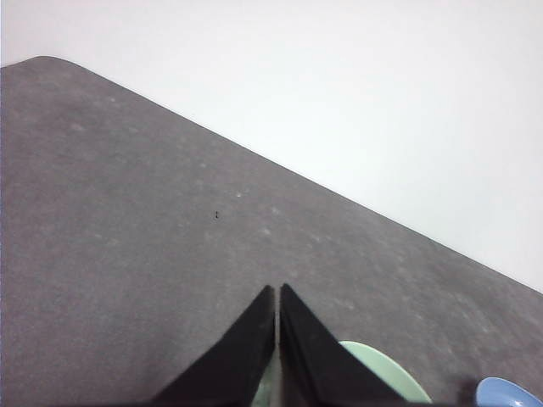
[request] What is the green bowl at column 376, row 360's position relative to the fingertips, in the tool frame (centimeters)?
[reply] To get to the green bowl at column 376, row 360: 9.0 cm right, 19.1 cm down and 18.1 cm forward.
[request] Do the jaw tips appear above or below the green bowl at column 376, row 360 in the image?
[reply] In the image, the jaw tips are above the green bowl at column 376, row 360.
